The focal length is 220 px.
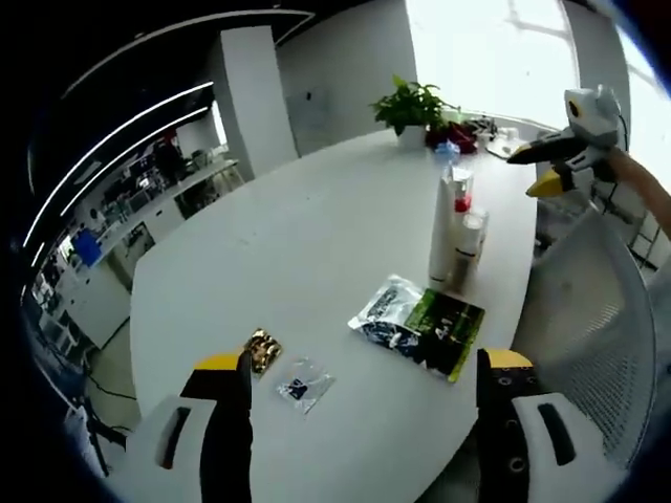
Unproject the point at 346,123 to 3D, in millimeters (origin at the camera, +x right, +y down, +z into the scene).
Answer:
(-152, -1792, 2550)

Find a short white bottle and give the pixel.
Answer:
[469, 243]

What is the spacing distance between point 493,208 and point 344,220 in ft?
1.23

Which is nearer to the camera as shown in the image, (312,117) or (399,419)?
(399,419)

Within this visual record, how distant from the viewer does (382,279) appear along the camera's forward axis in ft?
1.17

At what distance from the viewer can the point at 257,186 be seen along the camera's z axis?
89.7cm

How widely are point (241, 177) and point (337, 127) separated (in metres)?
1.48

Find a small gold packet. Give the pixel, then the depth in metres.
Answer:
(261,350), 0.283 metres

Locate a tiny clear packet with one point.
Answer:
(304,384)

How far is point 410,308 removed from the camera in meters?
0.30

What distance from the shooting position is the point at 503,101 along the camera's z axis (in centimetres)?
135.6

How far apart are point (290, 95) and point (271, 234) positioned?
3.29 metres

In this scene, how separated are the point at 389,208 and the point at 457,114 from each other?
1.32m

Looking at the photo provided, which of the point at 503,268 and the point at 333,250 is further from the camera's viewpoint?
the point at 333,250

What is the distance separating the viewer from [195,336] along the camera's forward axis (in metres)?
0.31

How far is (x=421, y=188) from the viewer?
1.967 feet

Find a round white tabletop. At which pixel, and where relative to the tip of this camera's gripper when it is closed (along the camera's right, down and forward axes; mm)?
[315, 252], offset (-83, -63, 316)

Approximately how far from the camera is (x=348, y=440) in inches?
7.11

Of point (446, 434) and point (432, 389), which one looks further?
point (432, 389)

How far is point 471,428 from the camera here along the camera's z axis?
164mm

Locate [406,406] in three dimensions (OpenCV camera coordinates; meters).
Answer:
(0.054, 0.164, 0.203)
